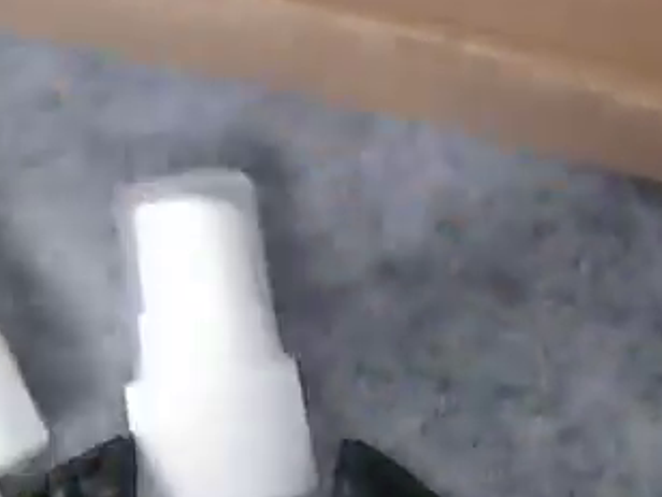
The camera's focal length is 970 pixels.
What depth would a depth sensor at the camera report for the spot at (x=123, y=145)? (Unit: inches) 5.2
What depth would a depth sensor at the camera report for the spot at (x=20, y=399)? (Unit: inches) 5.0
What depth would a depth sensor at the camera report for the spot at (x=31, y=306)? (Unit: inches) 5.3
